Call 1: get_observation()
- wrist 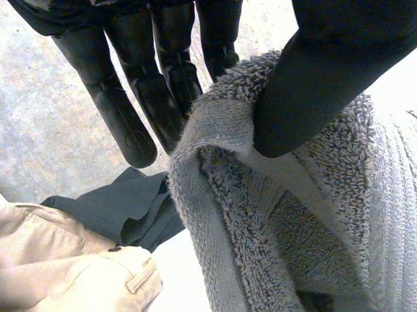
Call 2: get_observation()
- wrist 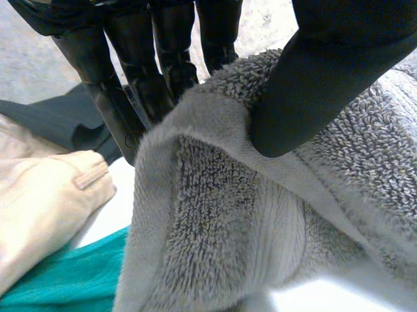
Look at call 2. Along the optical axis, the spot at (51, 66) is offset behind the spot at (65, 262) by 12 inches.
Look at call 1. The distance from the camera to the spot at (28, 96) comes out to 22 inches.
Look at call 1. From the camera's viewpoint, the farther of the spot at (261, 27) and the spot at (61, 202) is the spot at (261, 27).
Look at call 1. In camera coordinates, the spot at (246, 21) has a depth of 26 inches.
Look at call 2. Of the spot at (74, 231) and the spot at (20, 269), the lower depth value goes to the spot at (20, 269).
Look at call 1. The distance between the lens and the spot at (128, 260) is 13 inches.
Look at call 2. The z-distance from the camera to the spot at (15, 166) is 13 inches.
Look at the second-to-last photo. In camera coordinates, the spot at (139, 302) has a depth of 12 inches.
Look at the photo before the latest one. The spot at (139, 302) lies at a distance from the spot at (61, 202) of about 9 inches.
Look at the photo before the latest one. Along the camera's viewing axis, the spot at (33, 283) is 13 inches out.
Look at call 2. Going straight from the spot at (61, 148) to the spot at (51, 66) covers 12 inches.
